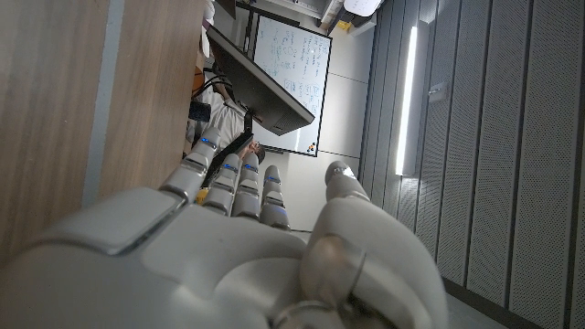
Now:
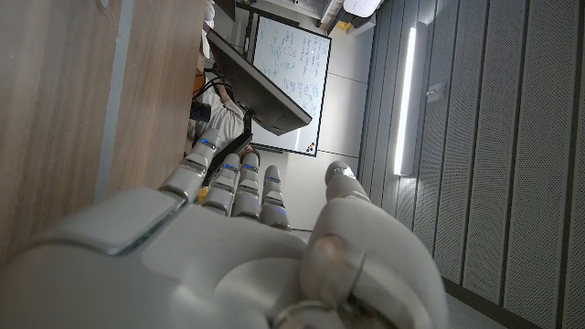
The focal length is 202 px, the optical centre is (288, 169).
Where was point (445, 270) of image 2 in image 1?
[448, 270]
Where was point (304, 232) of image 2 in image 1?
[305, 233]
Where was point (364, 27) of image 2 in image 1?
[365, 27]
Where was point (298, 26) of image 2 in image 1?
[299, 25]
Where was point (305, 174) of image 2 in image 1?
[306, 174]
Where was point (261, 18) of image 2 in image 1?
[262, 18]
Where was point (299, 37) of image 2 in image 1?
[299, 36]
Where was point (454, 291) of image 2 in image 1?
[458, 293]
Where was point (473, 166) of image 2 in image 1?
[477, 166]
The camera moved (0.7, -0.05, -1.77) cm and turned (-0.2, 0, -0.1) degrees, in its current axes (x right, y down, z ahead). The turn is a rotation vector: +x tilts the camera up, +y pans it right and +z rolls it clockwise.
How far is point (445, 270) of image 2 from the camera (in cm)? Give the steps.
Match in image 1: (448, 270)
Lens distortion: small, but non-square pixels can throw off triangulation
Depth by eye ≈ 136.7 cm
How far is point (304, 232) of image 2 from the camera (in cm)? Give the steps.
Match in image 1: (305, 233)
Lens distortion: small
Without the rotation = (305, 233) rotated by (0.2, 0, 0.1) degrees = (305, 232)
Parallax in x = 305 - 304 = 1 px, too small to triangulate
Depth by eye ≈ 230.8 cm
